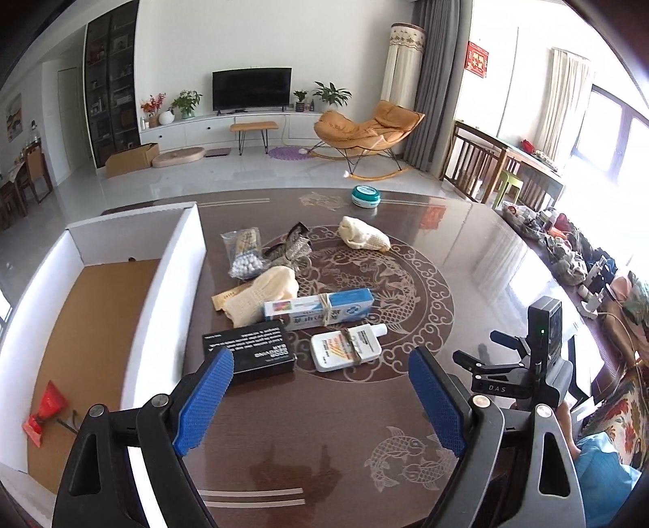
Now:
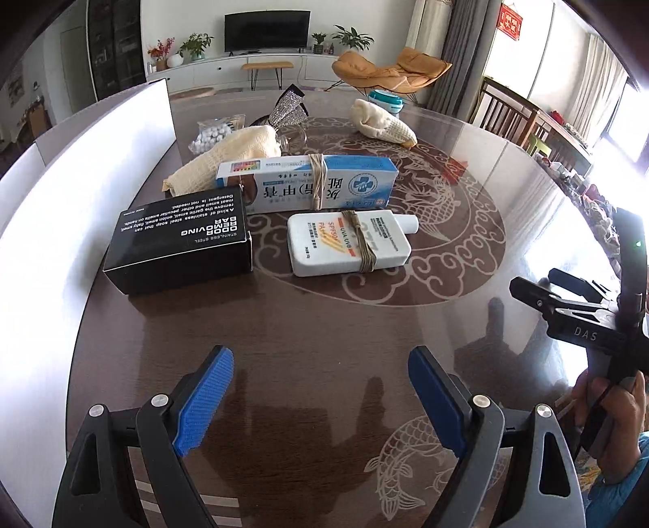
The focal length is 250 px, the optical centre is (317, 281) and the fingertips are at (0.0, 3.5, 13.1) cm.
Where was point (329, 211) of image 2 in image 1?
[332, 328]
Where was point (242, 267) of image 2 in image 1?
[289, 369]
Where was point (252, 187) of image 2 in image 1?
[287, 319]
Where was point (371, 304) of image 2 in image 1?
[360, 382]
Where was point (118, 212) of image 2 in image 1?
[185, 324]
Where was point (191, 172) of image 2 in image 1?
[243, 304]
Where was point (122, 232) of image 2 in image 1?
[210, 351]
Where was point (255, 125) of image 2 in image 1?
[277, 261]
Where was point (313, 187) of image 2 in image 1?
[323, 316]
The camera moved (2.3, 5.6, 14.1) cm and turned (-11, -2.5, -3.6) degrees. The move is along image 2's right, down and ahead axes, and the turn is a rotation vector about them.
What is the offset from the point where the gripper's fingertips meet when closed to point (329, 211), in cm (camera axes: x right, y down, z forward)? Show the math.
Same point in image 1: (332, 328)
Lens distortion: small
With the camera's turn undone = (332, 328) rotated by (11, 2.5, 3.6) degrees = (341, 281)
Disparity in y = 281 - 211 = 70 px
Pixels from centre = 281 - 281 = 0 px
Depth = (focal length * move down - pixels from centre * move ahead) / disparity = (250 * 5.6 - 0 * 14.1) / 70 = (1400 - 0) / 70 = 1400 / 70 = 20.0 cm
Right of the camera ≈ 1.0 cm
Down from the camera ≈ -5.8 cm
From the fingertips = (right, down, depth) - fingertips = (1.0, -5.8, 20.0) - (0.0, 3.5, 13.1) = (1.0, -9.3, 6.9) cm
If I closed now, would that point be between the fingertips? no
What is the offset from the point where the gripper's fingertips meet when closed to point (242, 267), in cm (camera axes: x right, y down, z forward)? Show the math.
Same point in image 1: (289, 369)
Lens distortion: small
With the camera's turn undone = (289, 369) rotated by (11, 2.5, 3.6) degrees = (297, 316)
Disparity in x = 297 - 242 = 55 px
Pixels from centre = 297 - 317 = -20 px
Depth = (focal length * move right - pixels from centre * move ahead) / disparity = (250 * 2.3 - (-20) * 14.1) / 55 = (575 - (-282)) / 55 = 857 / 55 = 15.6 cm
Right of the camera = (x - centre x) * depth / focal length = (242 - 317) * 15.6 / 250 = -4.7 cm
Down from the camera = (y - centre y) * depth / focal length = (267 - 281) * 15.6 / 250 = -0.9 cm
From the fingertips = (right, down, depth) - fingertips = (-4.7, -0.9, 15.6) - (0.0, 3.5, 13.1) = (-4.7, -4.4, 2.5) cm
If I closed now, would that point be between the fingertips? no
